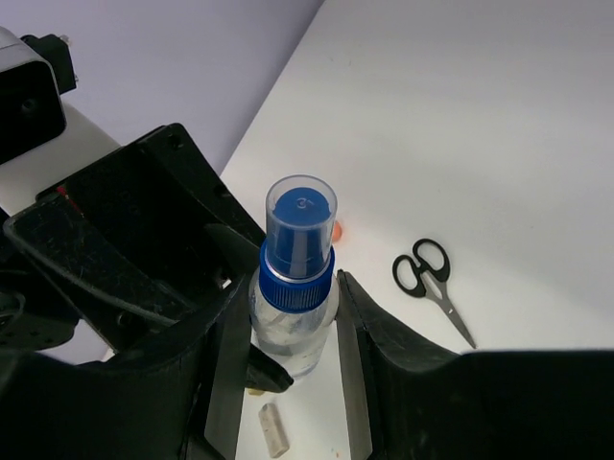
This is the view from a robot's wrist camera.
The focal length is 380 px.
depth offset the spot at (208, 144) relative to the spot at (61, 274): 58.1 cm.
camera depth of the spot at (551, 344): 28.5 cm.
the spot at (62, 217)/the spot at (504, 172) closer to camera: The spot at (62, 217).
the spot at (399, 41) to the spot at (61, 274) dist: 53.3 cm.
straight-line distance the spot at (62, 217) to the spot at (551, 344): 32.5 cm.
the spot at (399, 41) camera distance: 53.2 cm.
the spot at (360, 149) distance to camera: 50.6 cm.
